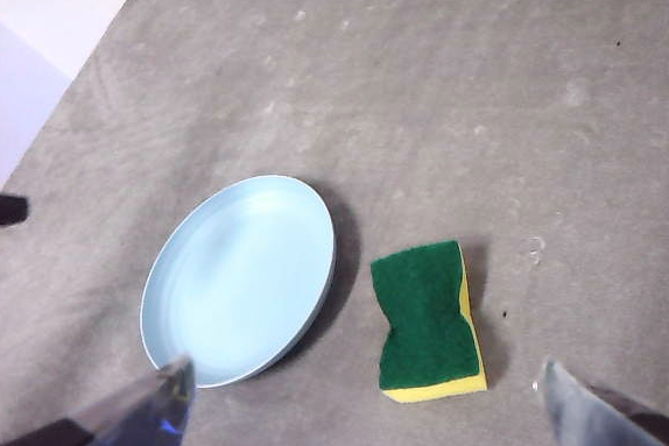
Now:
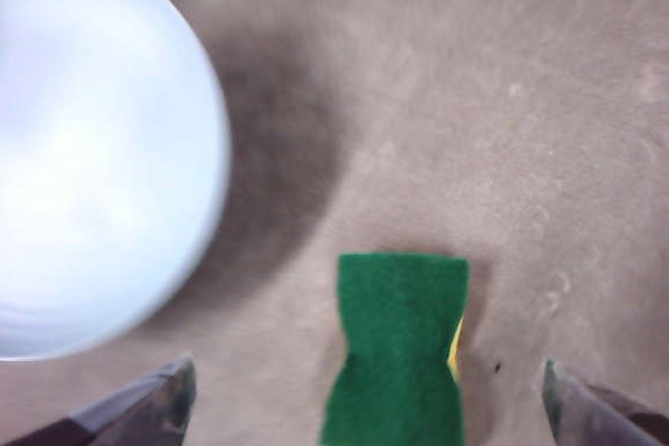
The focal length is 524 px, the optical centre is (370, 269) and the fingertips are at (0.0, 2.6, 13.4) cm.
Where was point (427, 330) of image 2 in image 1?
[437, 291]
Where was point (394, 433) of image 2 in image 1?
[427, 363]
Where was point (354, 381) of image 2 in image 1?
[395, 340]
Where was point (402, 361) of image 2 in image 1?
[424, 316]
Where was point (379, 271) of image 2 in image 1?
[397, 264]
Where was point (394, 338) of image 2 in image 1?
[416, 303]
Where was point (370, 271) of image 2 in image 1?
[390, 266]
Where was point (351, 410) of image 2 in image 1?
[396, 357]
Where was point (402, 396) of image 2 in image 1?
[428, 337]
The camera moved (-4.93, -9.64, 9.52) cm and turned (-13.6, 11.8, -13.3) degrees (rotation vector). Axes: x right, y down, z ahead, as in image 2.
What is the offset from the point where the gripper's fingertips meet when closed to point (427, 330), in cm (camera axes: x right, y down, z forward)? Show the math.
Same point in image 1: (437, 291)
Lens distortion: small
Without the rotation = (437, 291) rotated by (13.6, -11.8, 13.3) degrees = (337, 169)
Disparity in y = 169 − 330 = -161 px
Pixels from centre = 169 − 269 = -100 px
Depth = (focal length × move down − pixels from centre × move ahead) / disparity = (524 × (-9.64) − (-100) × 9.52) / (-161) = (-5051.36 − (-952)) / (-161) = -4099.36 / (-161) = 25.5 cm
Right of the camera = (x − centre x) × depth / focal length = (427 − 370) × 25.5 / 524 = 2.8 cm
Down from the camera = (y − centre y) × depth / focal length = (330 − 269) × 25.5 / 524 = 3.0 cm
From the fingertips = (right, down, depth) − fingertips = (2.8, 3.0, 25.5) − (0.0, 2.6, 13.4) = (2.8, 0.4, 12.1) cm
Between the fingers? no
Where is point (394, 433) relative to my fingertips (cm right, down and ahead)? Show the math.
Same point in image 1: (427, 363)
Lens distortion: small
Without the rotation = (427, 363) rotated by (13.6, -11.8, 13.3) degrees = (311, 236)
Disparity in y = 236 − 433 = -197 px
Pixels from centre = 236 − 269 = -33 px
Depth = (focal length × move down − pixels from centre × move ahead) / disparity = (524 × (-9.64) − (-33) × 9.52) / (-197) = (-5051.36 − (-314.16)) / (-197) = -4737.2 / (-197) = 24.0 cm
Right of the camera = (x − centre x) × depth / focal length = (394 − 370) × 24.0 / 524 = 1.1 cm
Down from the camera = (y − centre y) × depth / focal length = (433 − 269) × 24.0 / 524 = 7.5 cm
From the fingertips = (right, down, depth) − fingertips = (1.1, 7.5, 24.0) − (0.0, 2.6, 13.4) = (1.1, 4.9, 10.6) cm
Between the fingers? no
